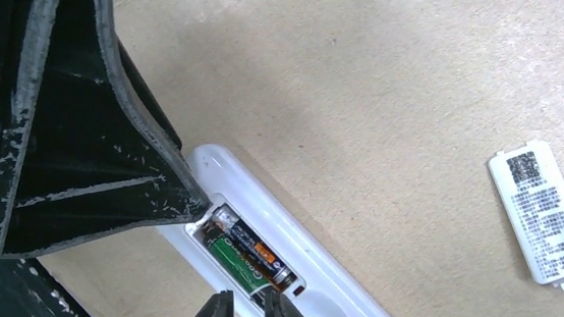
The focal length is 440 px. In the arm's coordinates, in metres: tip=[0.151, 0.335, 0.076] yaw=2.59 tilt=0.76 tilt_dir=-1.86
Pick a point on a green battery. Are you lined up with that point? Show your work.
Green battery: at (233, 261)
Spot straight below the gripper: (275, 268)
Offset right in the image ≈ -0.019 m
Offset up in the image ≈ 0.002 m
Image right, in the arm's axes = (cos(yaw), sin(yaw)) = (cos(2.59), sin(2.59)) = (-0.852, 0.524)
Image up, in the arm's axes = (-sin(yaw), cos(yaw)) = (-0.524, -0.852)
Move = offset right * image right + offset up * image up = -0.019 * (-0.852, 0.524) + 0.002 * (-0.524, -0.852) = (0.015, -0.012) m
Target = tip + move = (0.151, 0.335) + (0.015, -0.012) = (0.166, 0.323) m
Length of the move = sqrt(0.015^2 + (-0.012)^2) = 0.019 m
Lined up (within 0.02 m)? 0.019 < 0.02, so yes
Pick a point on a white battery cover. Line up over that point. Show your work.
White battery cover: at (543, 215)
Spot straight below the gripper: (275, 268)
Offset right in the image ≈ 0.108 m
Offset up in the image ≈ 0.024 m
Image right, in the arm's axes = (cos(yaw), sin(yaw)) = (cos(2.59), sin(2.59)) = (-0.852, 0.524)
Image up, in the arm's axes = (-sin(yaw), cos(yaw)) = (-0.524, -0.852)
Move = offset right * image right + offset up * image up = 0.108 * (-0.852, 0.524) + 0.024 * (-0.524, -0.852) = (-0.105, 0.036) m
Target = tip + move = (0.151, 0.335) + (-0.105, 0.036) = (0.046, 0.371) m
Length of the move = sqrt((-0.105)^2 + 0.036^2) = 0.111 m
Lined up before the move (within 0.02 m)? 0.111 >= 0.02, so no
